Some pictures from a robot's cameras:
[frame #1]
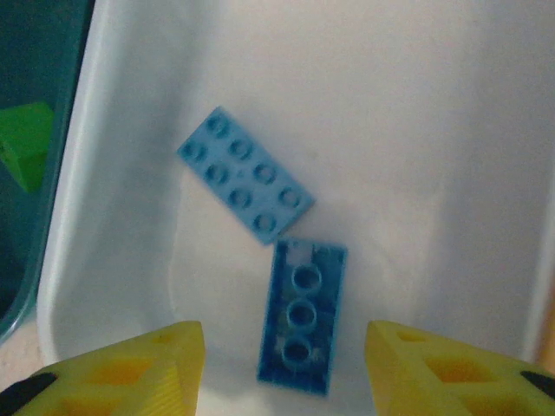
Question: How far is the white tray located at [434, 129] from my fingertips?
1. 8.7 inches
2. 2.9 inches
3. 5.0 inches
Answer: 3.

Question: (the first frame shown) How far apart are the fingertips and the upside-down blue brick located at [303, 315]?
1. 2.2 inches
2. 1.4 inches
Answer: 1.

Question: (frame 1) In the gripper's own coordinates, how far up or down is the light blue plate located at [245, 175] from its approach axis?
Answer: 0.7 inches up.

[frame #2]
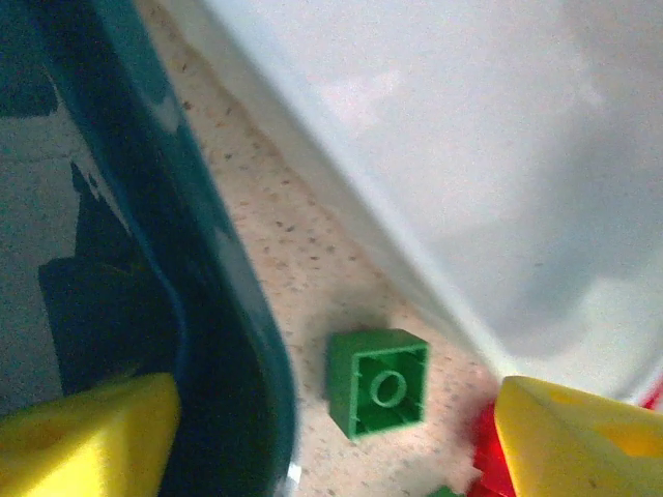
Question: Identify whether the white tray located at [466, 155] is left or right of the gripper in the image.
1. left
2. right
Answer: 2.

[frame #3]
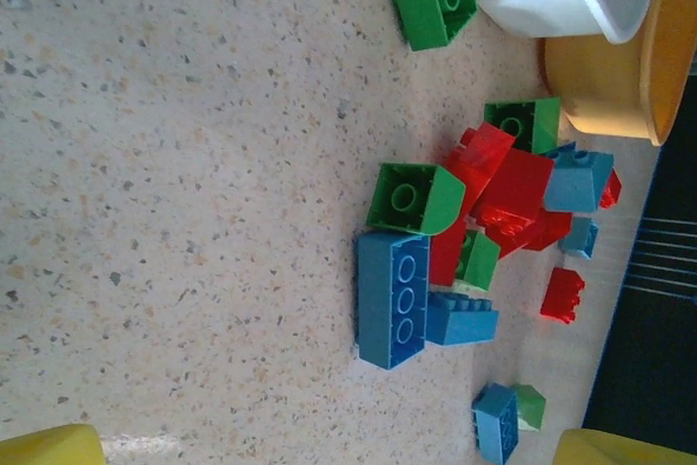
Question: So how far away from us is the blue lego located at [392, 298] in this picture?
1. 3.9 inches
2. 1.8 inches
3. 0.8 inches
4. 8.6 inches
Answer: 4.

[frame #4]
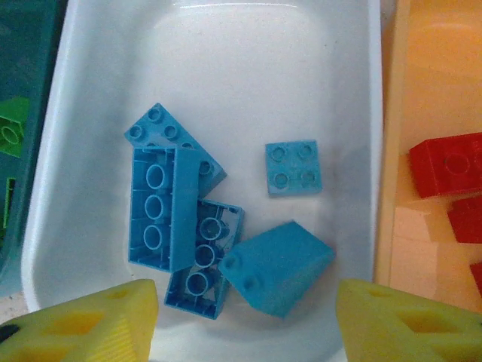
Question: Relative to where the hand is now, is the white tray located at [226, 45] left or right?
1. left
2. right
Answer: 1.

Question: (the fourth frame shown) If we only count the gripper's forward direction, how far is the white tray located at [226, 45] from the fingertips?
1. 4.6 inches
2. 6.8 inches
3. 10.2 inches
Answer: 2.

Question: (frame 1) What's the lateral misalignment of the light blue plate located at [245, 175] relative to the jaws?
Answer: 0.7 inches left.

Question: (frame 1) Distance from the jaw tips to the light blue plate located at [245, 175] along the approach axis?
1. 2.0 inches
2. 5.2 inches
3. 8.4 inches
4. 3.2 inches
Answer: 4.

